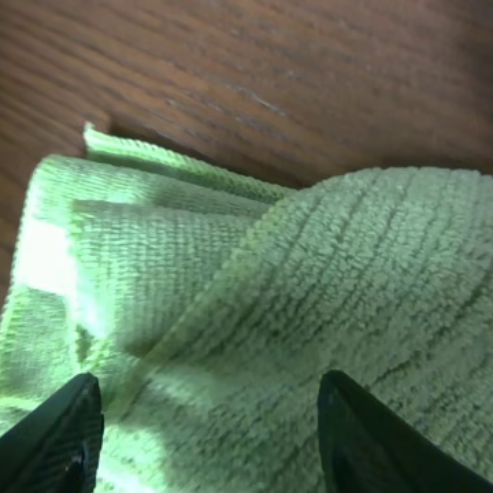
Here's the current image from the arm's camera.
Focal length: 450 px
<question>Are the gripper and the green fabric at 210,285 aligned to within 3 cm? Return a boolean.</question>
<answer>True</answer>
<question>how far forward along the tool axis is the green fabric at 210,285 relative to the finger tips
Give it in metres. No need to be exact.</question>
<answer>Around 0.03 m</answer>
